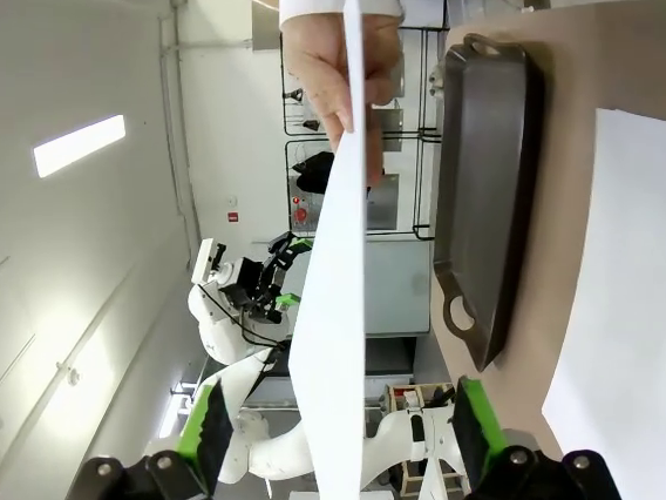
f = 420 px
How much more distant than the spot at (596, 441) is the spot at (80, 149)?
Answer:
7 feet
Say the depth of the spot at (194, 69).
Answer:
12 feet
If I'm looking through this camera, how far away is the spot at (263, 193)?
Answer:
14 feet
What's the range from the camera to the spot at (36, 340)?
Answer:
6 feet
Depth reading at the spot at (300, 108)?
Answer:
13 feet
